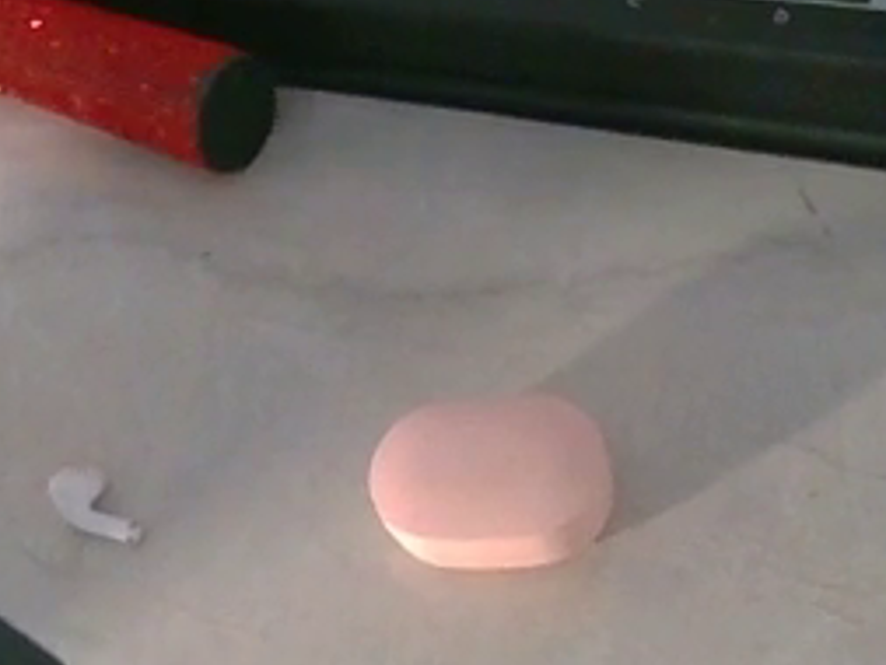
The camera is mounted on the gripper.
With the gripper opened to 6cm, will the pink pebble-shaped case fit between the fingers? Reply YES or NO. YES.
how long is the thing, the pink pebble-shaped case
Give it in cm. 6.0
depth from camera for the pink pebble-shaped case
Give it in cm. 33.4
